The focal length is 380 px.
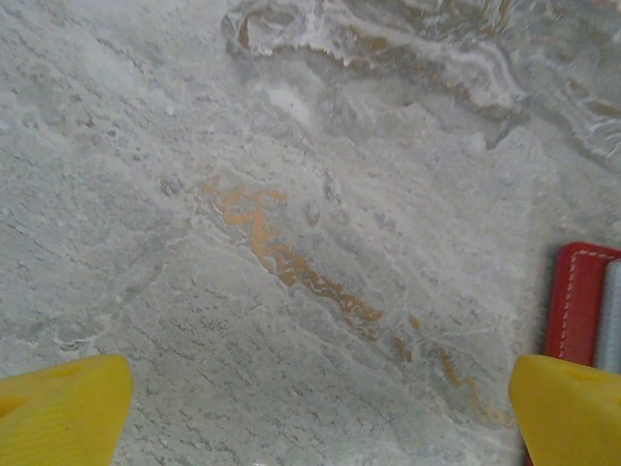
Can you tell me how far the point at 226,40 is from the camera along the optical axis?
0.130 metres

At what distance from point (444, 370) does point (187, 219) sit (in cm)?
9.6

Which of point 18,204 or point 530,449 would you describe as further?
point 18,204

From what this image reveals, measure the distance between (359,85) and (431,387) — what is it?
10.1cm

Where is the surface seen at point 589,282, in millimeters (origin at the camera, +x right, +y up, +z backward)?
(85, -15, -117)

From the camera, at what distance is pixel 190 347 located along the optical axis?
0.121m

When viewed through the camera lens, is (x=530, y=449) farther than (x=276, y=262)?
No

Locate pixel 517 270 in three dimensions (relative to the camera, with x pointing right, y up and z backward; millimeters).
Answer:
(66, -12, -123)

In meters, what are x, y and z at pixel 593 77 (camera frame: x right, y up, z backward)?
(0.095, 0.053, -0.128)

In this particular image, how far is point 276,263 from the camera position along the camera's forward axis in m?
0.123

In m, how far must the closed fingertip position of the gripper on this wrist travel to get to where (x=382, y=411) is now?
0.039

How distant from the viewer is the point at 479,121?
0.127 m

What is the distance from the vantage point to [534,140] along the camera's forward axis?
0.126 m

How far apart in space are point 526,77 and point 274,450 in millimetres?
148

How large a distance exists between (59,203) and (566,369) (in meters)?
0.151

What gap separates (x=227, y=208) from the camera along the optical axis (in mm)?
125

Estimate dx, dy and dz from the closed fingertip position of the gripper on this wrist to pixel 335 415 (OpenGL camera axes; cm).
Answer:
(0.5, -2.2, -2.6)

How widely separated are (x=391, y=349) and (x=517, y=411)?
1.55 inches

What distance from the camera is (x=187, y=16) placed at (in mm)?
131

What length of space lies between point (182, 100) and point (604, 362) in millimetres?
159

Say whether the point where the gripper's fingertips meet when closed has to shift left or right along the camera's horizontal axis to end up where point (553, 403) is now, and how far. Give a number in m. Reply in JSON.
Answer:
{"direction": "right", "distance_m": 0.048}

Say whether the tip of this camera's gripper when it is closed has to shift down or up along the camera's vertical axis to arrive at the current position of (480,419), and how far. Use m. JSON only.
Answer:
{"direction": "down", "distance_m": 0.024}

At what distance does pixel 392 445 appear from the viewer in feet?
0.388

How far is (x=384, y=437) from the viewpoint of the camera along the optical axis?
0.118 m
